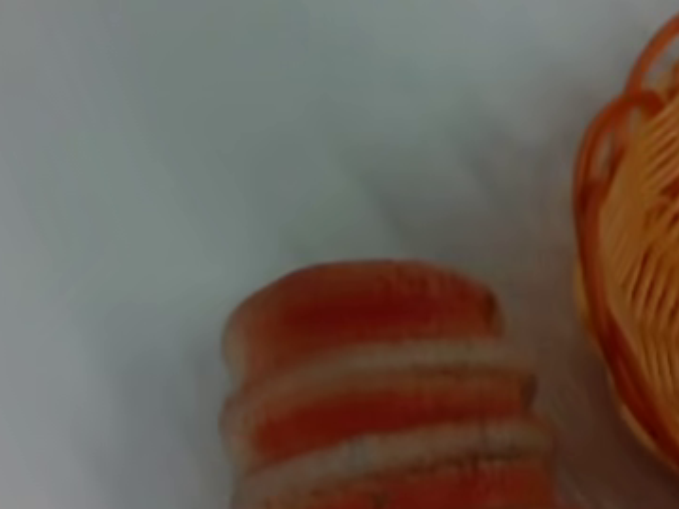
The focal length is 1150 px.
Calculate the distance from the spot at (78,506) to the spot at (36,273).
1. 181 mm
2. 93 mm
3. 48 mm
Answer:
3
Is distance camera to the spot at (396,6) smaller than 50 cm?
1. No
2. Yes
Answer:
2
